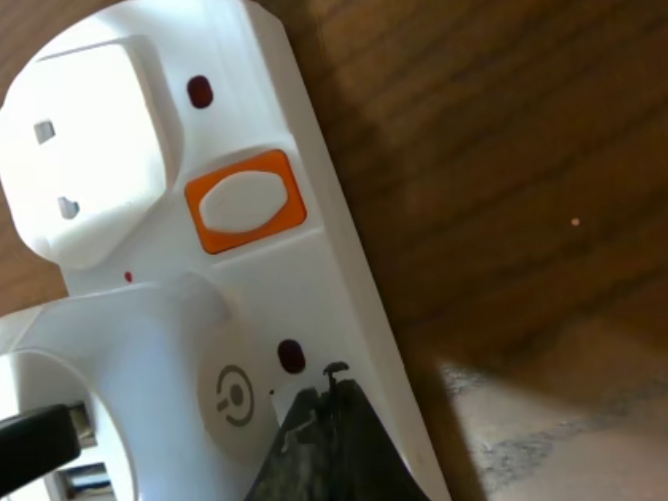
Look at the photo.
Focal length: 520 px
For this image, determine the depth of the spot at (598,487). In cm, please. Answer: 10.7
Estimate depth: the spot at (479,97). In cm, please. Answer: 10.6
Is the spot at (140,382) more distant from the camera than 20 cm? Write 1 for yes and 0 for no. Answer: 0
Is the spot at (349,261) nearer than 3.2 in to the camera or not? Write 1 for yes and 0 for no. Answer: 0
